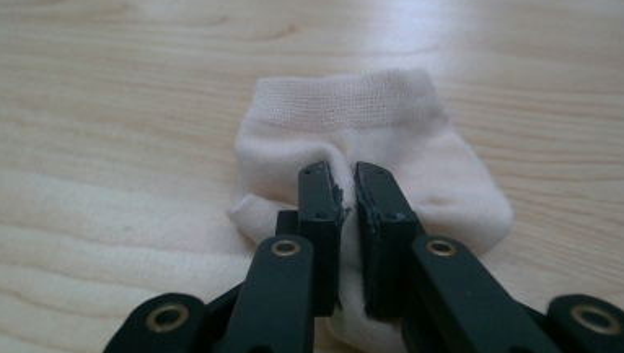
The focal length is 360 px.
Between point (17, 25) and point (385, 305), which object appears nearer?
point (385, 305)

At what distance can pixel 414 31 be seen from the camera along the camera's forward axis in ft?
0.539

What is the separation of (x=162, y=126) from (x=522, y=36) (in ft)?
0.540

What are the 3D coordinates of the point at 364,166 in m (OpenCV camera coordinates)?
(0.014, -0.003, 0.094)

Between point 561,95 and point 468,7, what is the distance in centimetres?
6.3

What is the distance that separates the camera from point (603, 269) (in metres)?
0.110

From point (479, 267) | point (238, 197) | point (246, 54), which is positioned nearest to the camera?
point (479, 267)

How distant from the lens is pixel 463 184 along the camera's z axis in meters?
0.096

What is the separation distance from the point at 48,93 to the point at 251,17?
3.68 inches

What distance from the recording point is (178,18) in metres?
0.168

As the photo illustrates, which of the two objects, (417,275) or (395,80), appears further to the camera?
(395,80)

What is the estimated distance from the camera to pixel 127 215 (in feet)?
0.388

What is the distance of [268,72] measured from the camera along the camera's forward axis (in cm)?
15.1

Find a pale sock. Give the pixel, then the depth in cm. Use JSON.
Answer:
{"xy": [377, 132], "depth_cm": 9.9}

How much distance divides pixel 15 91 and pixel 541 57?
22.6 centimetres

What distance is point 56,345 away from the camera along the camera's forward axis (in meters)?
0.099

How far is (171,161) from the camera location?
0.129 m

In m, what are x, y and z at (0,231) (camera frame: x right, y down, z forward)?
(-0.102, 0.018, 0.116)
